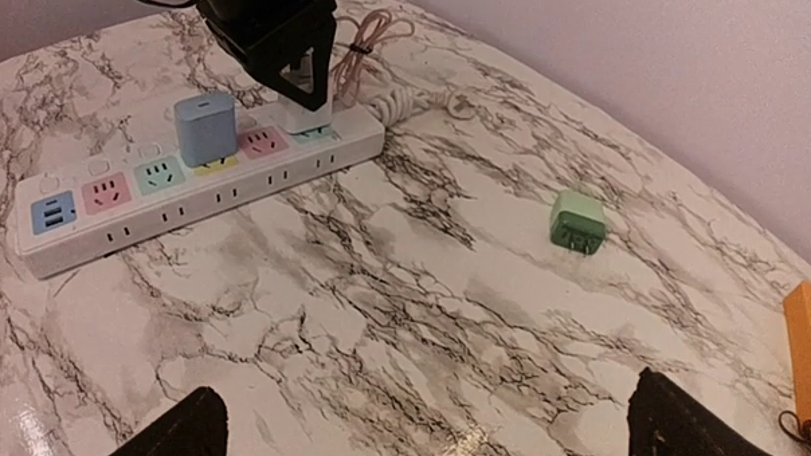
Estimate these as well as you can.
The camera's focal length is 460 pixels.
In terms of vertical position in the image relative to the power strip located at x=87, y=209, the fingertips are further down.
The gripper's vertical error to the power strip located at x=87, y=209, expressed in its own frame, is 4.1cm down.
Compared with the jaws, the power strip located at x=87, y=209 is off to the left.
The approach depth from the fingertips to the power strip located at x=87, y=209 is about 16.3cm.
